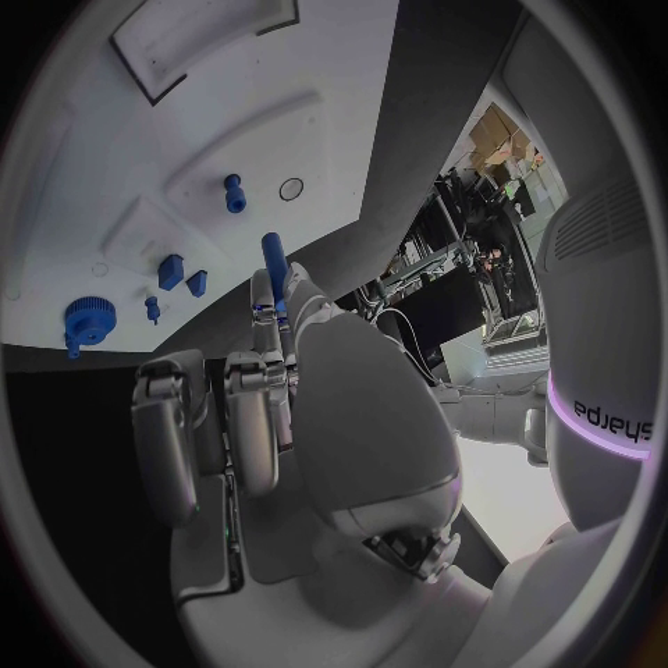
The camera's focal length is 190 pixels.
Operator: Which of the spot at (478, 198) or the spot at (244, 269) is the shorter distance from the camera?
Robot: spot at (244, 269)
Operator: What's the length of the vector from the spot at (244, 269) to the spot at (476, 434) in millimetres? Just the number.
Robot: 518
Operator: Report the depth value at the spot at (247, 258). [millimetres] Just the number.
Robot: 198
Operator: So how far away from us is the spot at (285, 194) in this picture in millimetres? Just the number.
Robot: 144
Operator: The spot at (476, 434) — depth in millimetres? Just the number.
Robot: 321
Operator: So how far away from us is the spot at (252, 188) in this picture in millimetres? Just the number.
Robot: 120
